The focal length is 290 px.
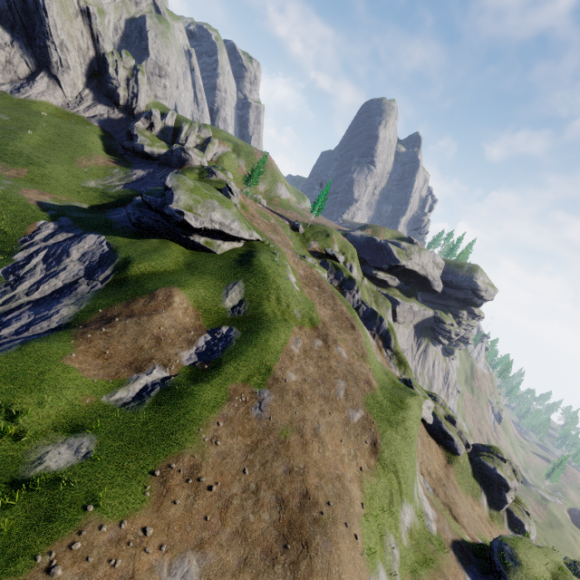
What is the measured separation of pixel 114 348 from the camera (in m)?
21.2

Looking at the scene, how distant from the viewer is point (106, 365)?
1984cm

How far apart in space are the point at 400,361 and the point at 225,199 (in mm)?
33982

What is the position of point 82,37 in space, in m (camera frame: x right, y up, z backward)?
(-42.44, 51.73, -59.44)

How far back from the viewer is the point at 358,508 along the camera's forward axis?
55.1 ft

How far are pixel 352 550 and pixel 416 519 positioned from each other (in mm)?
11402

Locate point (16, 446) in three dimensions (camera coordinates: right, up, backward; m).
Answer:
(-12.86, -7.36, -13.65)

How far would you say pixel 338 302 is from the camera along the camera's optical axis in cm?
3925

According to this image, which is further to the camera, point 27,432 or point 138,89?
point 138,89

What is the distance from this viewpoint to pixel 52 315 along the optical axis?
23.5 metres

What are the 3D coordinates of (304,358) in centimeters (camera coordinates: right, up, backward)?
(135, -619, -2622)

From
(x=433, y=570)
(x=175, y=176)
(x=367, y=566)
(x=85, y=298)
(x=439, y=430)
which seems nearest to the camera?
(x=367, y=566)

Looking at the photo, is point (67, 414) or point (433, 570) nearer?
point (67, 414)

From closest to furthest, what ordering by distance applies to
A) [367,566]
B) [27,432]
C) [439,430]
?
[27,432] < [367,566] < [439,430]

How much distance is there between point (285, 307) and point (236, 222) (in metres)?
13.4

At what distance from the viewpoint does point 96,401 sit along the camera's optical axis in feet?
56.0

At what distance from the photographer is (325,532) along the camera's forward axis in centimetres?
1457

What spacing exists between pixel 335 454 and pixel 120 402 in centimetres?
1403

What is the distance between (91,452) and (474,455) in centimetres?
4330

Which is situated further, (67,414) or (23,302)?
(23,302)

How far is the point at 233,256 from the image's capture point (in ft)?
116

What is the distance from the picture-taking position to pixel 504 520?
36.0 meters

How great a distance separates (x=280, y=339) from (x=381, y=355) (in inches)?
876
